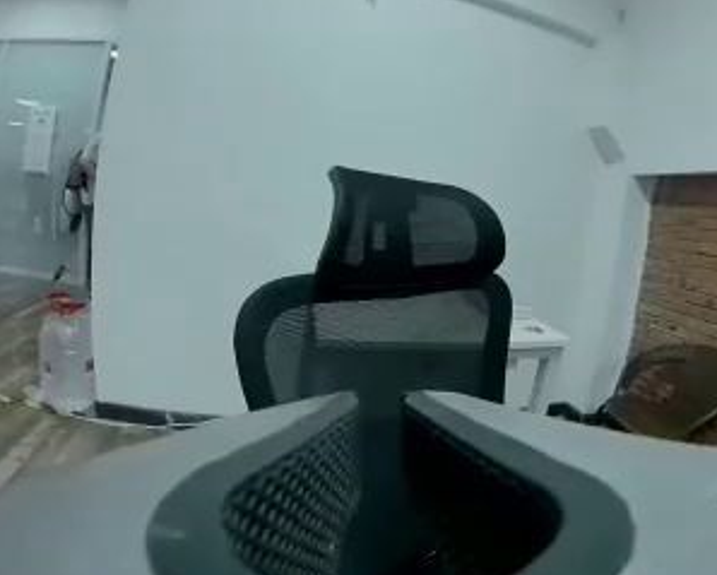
sensor-to-spot at 369,304 distance ... 50 centimeters
depth to the spot at 470,42 ... 136 centimeters
the spot at 617,193/the spot at 133,25 farther from lens ... The spot at 617,193
